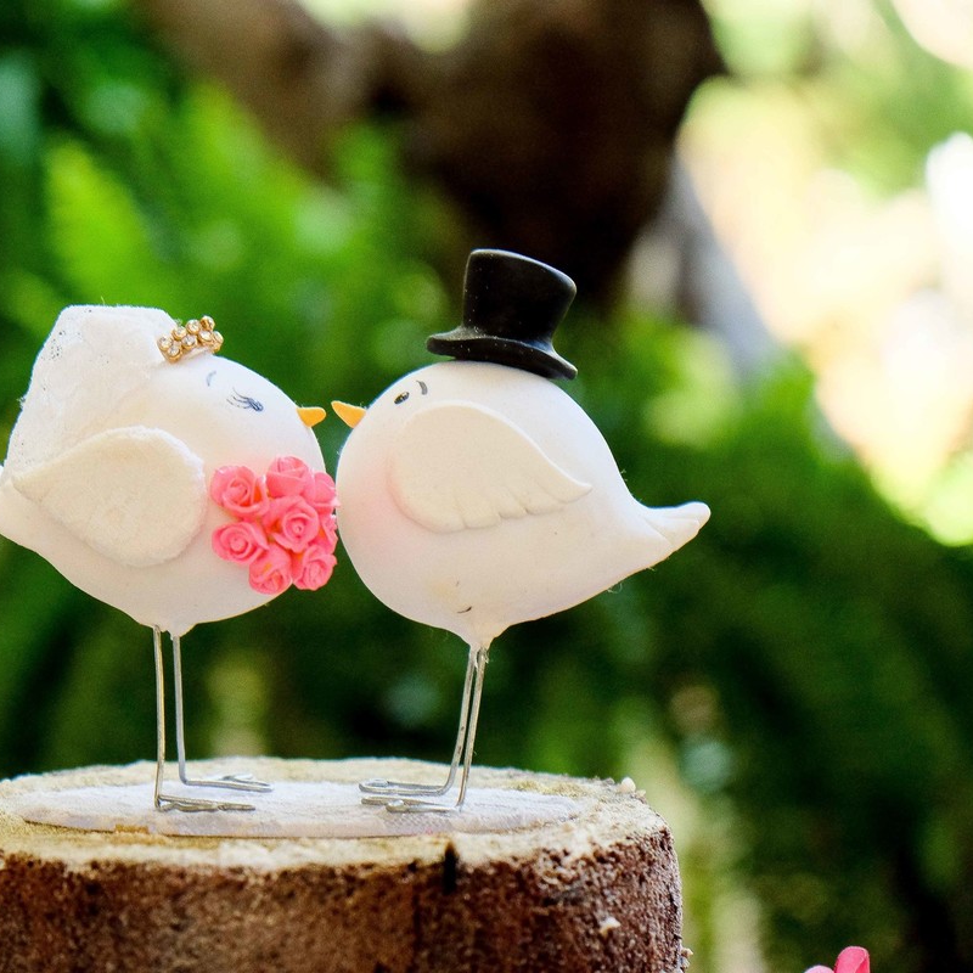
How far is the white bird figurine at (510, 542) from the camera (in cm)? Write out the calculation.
Edge pixels: (468, 258), (468, 787)
Physical size ~ 10.5 cm
Size in the image = 787 - 258 = 529 px
Focal length ~ 3360 px
Depth = focal length * physical size / size in the image = 3360 * 10.5 / 529 = 66.7 cm
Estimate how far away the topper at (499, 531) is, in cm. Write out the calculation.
Edge pixels: (467, 262), (467, 789)
Physical size ~ 10.4 cm
Size in the image = 789 - 262 = 527 px
Depth = focal length * physical size / size in the image = 3360 * 10.4 / 527 = 66.3 cm
